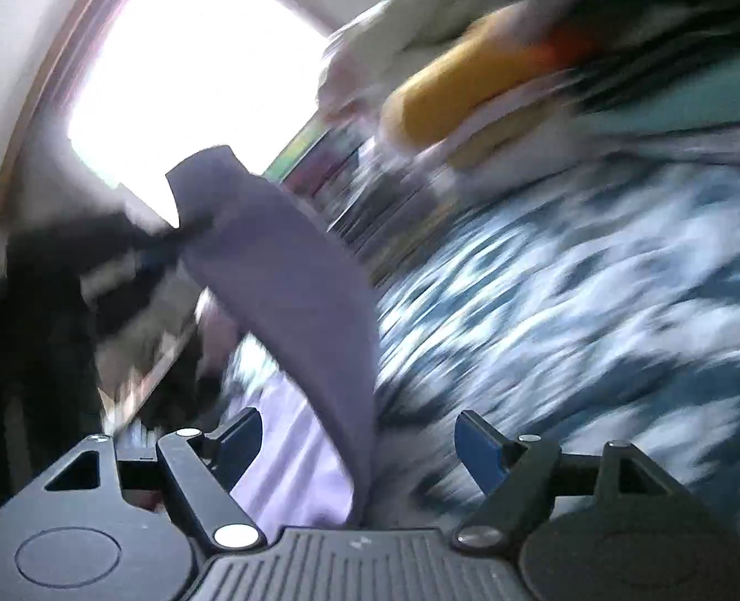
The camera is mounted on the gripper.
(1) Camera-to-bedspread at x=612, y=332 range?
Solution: 14.8 centimetres
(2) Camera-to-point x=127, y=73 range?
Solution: 165.7 centimetres
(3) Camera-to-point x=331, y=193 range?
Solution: 189.3 centimetres
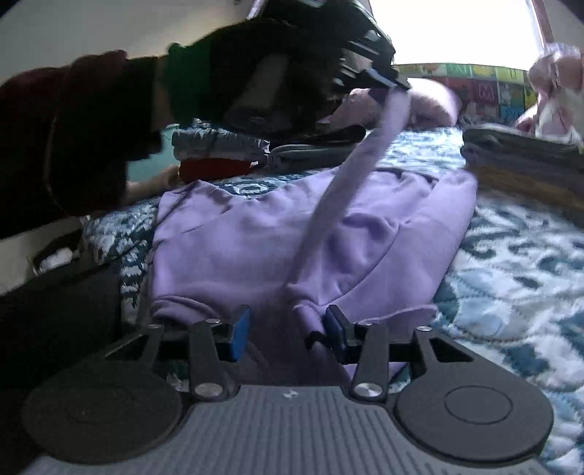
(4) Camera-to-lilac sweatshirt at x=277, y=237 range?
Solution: 27.4 centimetres
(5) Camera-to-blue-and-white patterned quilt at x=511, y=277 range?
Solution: 17.1 centimetres
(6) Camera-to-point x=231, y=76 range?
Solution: 14.7 centimetres
